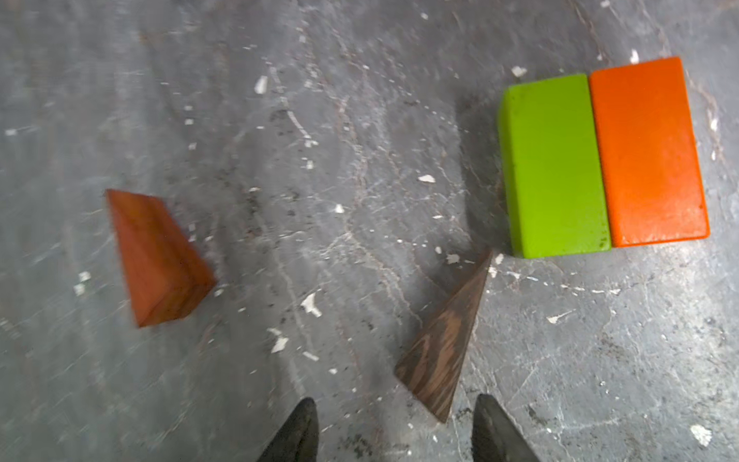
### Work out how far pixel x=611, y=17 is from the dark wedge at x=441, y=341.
14.8 centimeters

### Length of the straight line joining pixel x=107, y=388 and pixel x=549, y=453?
22.3 centimeters

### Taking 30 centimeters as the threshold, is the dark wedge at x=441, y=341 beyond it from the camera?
No

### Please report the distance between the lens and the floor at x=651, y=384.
13.0 centimeters

